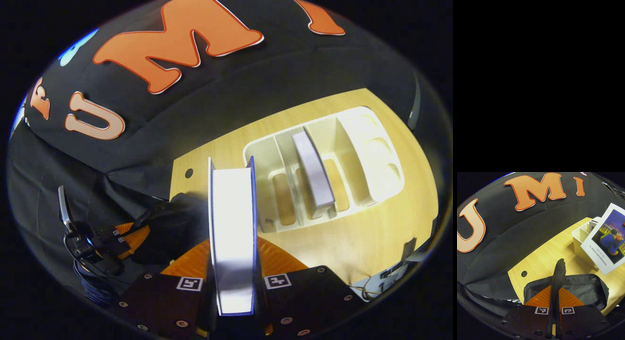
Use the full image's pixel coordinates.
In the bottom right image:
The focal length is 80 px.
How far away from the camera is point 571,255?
496mm

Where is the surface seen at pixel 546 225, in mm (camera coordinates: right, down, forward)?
(32, -253, 512)

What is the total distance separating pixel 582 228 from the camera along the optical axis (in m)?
0.379

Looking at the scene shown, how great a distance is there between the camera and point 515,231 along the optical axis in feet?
1.373

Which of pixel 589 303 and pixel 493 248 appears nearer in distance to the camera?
pixel 589 303

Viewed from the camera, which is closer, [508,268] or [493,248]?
[493,248]

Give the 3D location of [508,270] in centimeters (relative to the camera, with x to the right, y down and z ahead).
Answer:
(-30.4, 14.5, 62.6)

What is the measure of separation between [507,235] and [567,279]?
1.449 ft

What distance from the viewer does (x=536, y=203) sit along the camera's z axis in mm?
332

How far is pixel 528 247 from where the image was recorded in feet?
1.909

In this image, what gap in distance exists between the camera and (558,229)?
2.003 ft

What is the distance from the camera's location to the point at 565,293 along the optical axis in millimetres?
100

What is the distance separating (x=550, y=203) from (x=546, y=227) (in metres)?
0.213

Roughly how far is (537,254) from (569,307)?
0.567 meters

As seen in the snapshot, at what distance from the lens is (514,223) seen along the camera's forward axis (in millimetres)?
374

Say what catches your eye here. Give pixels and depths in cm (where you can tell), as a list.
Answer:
- schoolbag (585, 288): 27.9 cm
- white bookshelf (580, 239)
- book (615, 238)
- tabletop (547, 251): 59.9 cm

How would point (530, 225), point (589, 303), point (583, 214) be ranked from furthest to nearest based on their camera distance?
point (583, 214) → point (530, 225) → point (589, 303)

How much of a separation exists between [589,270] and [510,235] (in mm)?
547
